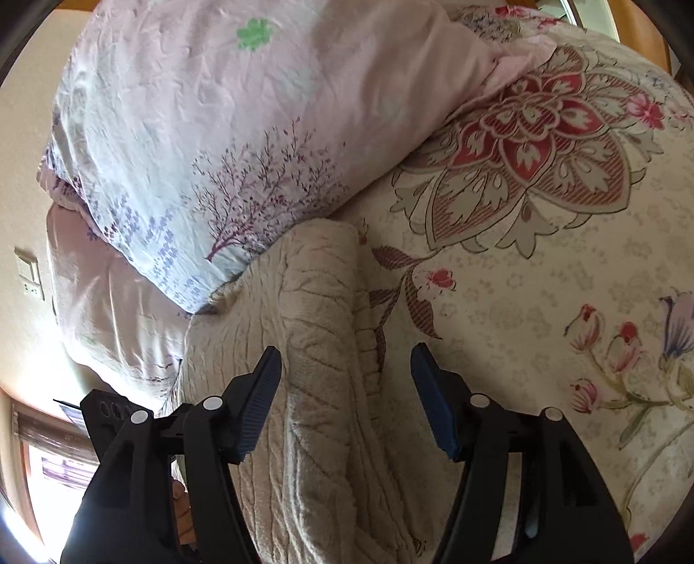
| sensor-to-pillow at 217,130 distance | 134 millimeters. |
| the bedspread at 542,304 distance from lens | 92 millimeters. |
| closer one (pixel 362,212, pixel 518,163) | Pixel 518,163. |
| farther item, pixel 216,217 vs pixel 509,86 | Pixel 216,217. |
| estimated depth of pixel 509,316 | 101 millimeters. |
